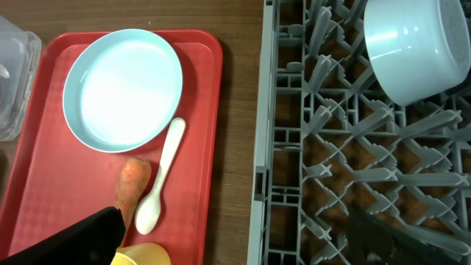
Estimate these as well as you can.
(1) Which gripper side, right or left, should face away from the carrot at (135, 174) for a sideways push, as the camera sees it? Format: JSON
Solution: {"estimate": "right"}
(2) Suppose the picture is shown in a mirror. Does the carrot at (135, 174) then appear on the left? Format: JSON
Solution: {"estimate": "no"}
